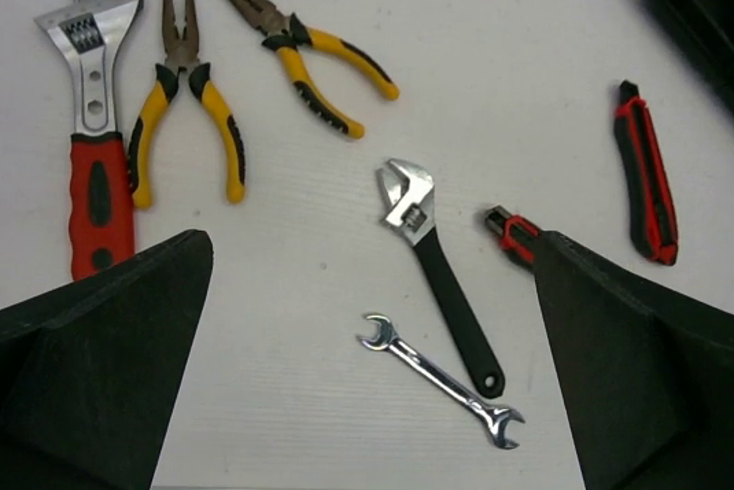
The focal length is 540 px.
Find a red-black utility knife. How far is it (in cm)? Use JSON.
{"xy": [645, 176], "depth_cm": 44.5}
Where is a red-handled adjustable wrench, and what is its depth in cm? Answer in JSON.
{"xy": [93, 121], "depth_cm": 33.4}
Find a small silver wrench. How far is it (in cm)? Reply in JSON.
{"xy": [441, 379], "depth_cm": 38.3}
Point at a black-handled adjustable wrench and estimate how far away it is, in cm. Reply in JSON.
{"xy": [436, 279], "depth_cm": 38.8}
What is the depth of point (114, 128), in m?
0.336
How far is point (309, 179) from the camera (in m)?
0.378
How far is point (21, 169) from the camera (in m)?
0.327
